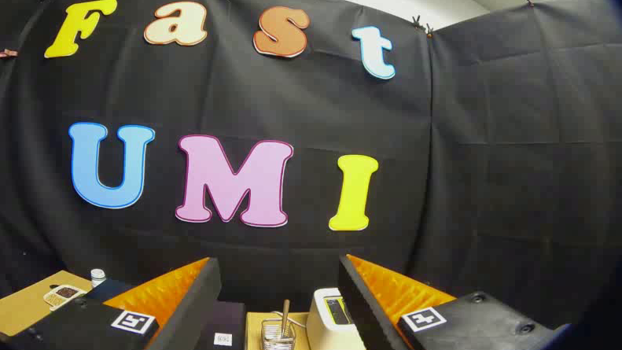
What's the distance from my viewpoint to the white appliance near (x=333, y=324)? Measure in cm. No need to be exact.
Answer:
47 cm
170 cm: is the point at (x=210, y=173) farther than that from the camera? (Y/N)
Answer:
N
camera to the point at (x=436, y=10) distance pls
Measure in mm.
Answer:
1334 mm
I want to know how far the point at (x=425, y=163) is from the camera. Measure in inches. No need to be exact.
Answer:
42 in
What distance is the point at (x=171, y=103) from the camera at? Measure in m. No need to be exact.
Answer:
0.73 m
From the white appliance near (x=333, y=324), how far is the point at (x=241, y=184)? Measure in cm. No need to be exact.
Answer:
55 cm
